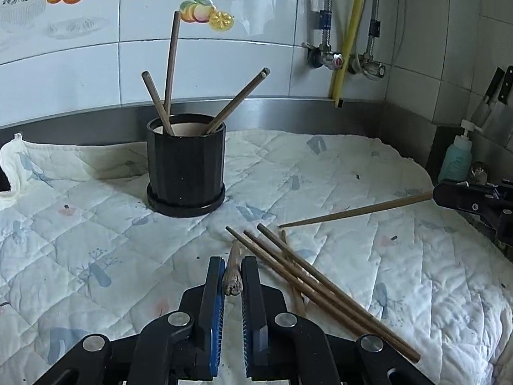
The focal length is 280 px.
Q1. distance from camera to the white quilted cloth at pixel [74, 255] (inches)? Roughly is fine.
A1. 11

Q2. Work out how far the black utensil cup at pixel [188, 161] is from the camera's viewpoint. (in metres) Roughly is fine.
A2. 0.33

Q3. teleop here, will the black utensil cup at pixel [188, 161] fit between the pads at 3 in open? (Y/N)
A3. N

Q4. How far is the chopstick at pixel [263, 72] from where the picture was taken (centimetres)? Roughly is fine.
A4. 25

